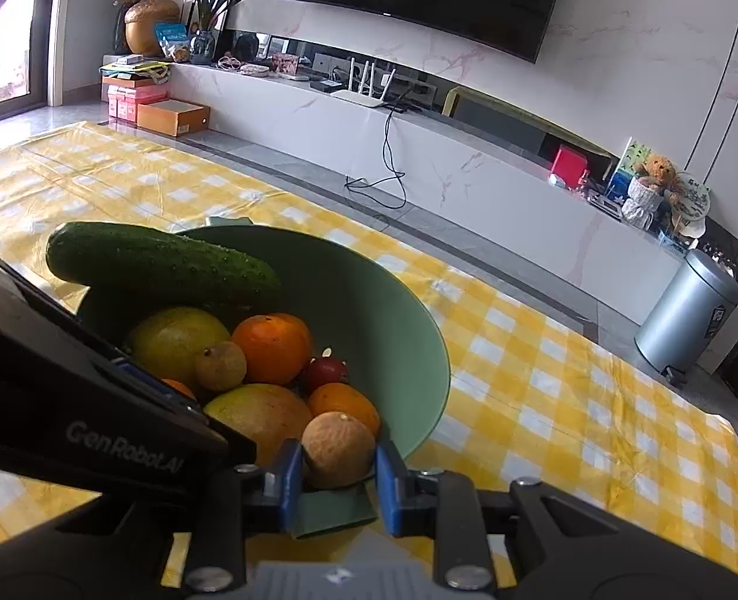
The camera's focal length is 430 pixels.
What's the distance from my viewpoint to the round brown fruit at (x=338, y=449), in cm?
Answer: approx. 13.7 cm
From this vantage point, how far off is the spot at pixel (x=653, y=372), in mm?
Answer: approx. 1231 mm
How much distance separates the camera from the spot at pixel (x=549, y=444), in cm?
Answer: approx. 30.6 cm
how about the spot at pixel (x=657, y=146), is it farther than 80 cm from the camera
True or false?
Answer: true
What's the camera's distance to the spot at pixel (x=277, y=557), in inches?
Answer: approx. 7.5 in
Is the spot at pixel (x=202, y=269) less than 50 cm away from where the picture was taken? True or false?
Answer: true
